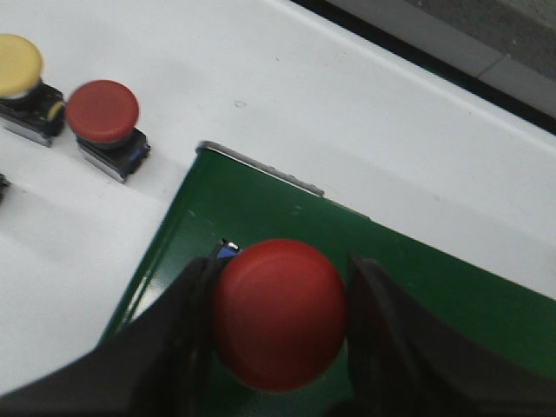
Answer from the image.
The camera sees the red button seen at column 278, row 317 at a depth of 110 mm.
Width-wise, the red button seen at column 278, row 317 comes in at 35 mm.
